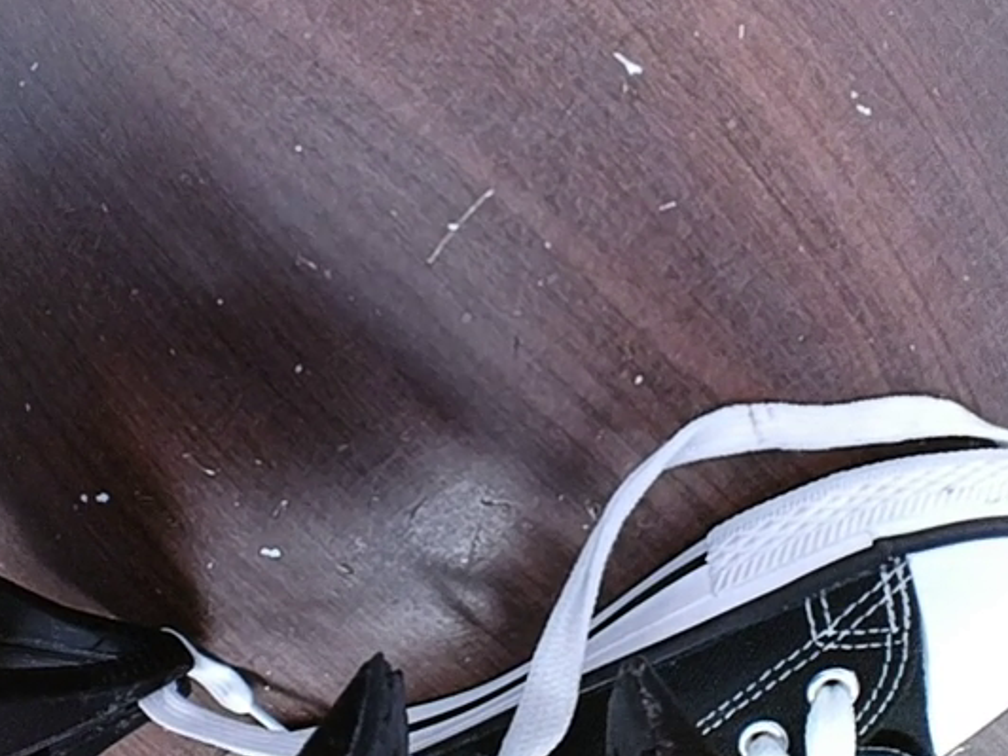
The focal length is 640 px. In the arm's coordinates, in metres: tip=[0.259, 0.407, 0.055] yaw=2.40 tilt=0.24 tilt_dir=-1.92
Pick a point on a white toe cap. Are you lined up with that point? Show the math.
White toe cap: at (1005, 603)
Going straight down, the gripper lands at: (522, 556)
Gap right in the image ≈ 0.098 m
Gap up in the image ≈ 0.003 m
Image right, in the arm's axes = (cos(yaw), sin(yaw)) = (cos(2.40), sin(2.40)) = (-0.737, 0.675)
Image up, in the arm's axes = (-sin(yaw), cos(yaw)) = (-0.675, -0.737)
Move = gap right · image right + gap up · image up = 0.098 · (-0.737, 0.675) + 0.003 · (-0.675, -0.737) = (-0.074, 0.064) m
Goal = tip + move = (0.259, 0.407) + (-0.074, 0.064) = (0.185, 0.471) m
Length of the move = √((-0.074)² + 0.064²) = 0.098 m
Lined up (within 0.02 m)? 0.098 ≥ 0.02, so no
